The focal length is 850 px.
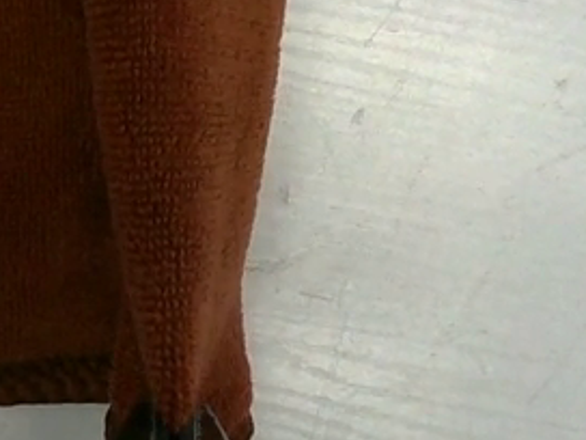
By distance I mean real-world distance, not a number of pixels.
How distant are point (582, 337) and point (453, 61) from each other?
0.063m

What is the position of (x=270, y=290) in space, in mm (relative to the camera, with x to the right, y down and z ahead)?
(-5, 14, 168)

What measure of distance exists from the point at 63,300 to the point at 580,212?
4.08 inches

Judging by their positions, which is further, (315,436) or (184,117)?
(315,436)

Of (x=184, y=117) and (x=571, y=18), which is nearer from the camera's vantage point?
(x=184, y=117)

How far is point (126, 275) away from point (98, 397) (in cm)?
3.7

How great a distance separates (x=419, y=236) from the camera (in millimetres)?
172

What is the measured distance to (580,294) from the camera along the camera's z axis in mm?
180

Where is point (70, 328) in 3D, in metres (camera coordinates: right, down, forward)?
(-0.043, 0.021, 0.159)

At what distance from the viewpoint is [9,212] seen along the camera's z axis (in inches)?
6.09

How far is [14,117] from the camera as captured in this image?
0.503 ft

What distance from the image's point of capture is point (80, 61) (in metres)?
0.155

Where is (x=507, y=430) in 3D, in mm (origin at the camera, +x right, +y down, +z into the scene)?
(45, 44, 181)

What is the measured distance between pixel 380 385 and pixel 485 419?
0.024 meters

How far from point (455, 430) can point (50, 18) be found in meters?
0.114

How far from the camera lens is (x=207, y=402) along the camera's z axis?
0.479ft

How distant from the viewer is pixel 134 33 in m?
0.141

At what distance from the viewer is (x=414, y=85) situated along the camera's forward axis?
16.9cm

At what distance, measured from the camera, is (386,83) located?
168 mm

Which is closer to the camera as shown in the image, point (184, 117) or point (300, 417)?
point (184, 117)
